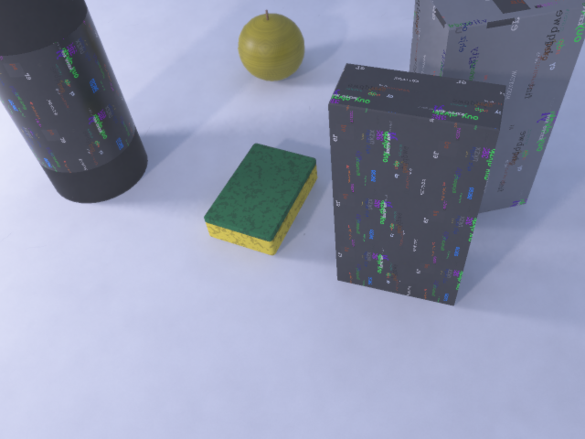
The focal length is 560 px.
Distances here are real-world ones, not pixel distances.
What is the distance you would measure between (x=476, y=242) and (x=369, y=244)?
0.114m

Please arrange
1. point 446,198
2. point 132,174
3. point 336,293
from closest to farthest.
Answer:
point 446,198 → point 336,293 → point 132,174

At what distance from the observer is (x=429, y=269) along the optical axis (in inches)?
15.35

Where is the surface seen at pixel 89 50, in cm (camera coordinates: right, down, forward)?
(-15.1, -12.6, 43.0)

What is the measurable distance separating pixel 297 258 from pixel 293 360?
89 mm

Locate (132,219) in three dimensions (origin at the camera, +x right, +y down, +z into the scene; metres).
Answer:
(-0.139, 0.000, 0.500)

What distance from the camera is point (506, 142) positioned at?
40.7 cm

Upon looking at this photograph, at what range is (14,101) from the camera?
432 millimetres

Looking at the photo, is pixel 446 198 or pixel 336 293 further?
pixel 336 293

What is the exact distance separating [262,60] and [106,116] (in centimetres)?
17.4

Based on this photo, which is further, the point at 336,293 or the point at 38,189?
the point at 38,189

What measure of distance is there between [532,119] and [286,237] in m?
0.213

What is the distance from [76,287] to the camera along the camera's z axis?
1.509 ft

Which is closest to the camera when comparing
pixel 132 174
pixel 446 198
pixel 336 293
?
pixel 446 198

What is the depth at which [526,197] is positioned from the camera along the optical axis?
0.463 meters

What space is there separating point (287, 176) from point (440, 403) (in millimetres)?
220

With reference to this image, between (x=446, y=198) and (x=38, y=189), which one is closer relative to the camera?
(x=446, y=198)

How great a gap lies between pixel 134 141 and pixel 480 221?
0.311 meters

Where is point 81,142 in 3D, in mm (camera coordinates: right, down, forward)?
(-169, -62, 465)

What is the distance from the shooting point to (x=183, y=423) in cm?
38.1

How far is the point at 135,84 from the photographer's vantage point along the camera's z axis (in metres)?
0.624

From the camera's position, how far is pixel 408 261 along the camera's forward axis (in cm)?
39.0

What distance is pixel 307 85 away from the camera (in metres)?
0.599
